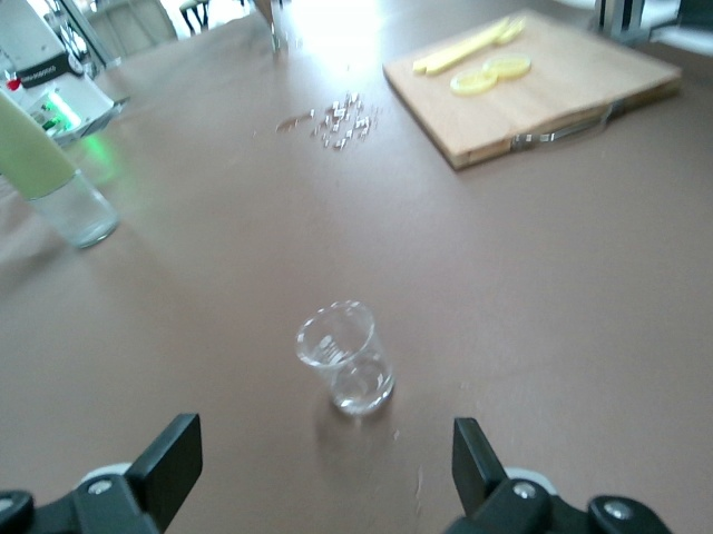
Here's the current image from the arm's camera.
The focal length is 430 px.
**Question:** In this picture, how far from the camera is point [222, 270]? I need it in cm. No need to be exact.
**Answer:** 44

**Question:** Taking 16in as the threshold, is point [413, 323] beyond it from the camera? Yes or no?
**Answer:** no

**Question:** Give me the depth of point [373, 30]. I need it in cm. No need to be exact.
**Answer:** 90

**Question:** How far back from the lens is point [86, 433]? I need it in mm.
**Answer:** 336

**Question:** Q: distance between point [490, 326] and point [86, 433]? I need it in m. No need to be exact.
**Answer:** 0.32

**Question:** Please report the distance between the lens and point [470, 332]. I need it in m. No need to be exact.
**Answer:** 0.30

